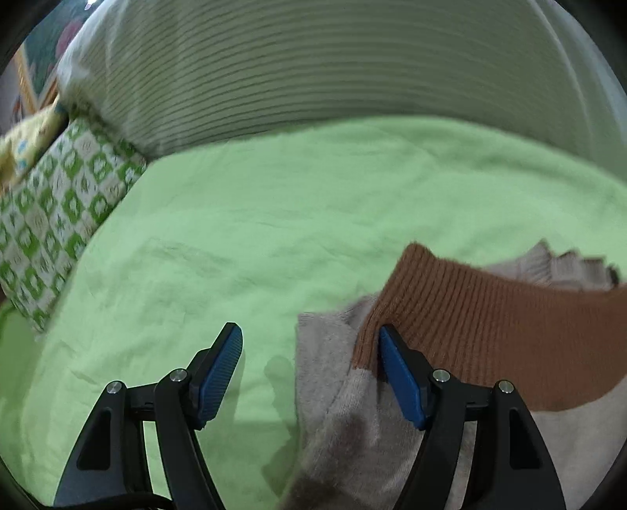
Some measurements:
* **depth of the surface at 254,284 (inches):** 6.3
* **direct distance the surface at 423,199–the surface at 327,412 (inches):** 6.0
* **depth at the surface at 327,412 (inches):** 3.9
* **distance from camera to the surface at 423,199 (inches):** 6.3
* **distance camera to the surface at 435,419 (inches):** 2.1
